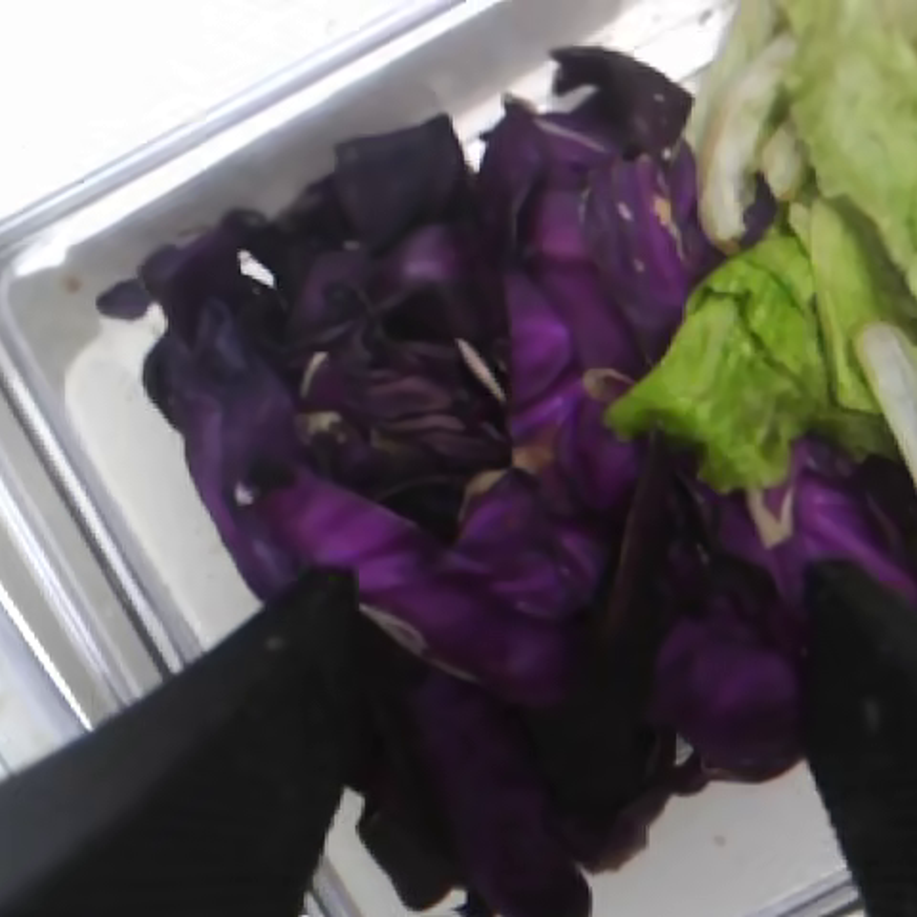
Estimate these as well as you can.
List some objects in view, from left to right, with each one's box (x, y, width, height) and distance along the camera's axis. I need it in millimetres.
1. green lettuce leaf: [608, 231, 282, 260]; 143 mm
2. green lettuce leaf: [684, 0, 101, 157]; 150 mm
3. green lettuce leaf: [697, 32, 100, 218]; 148 mm
4. green lettuce leaf: [758, 122, 52, 81]; 151 mm

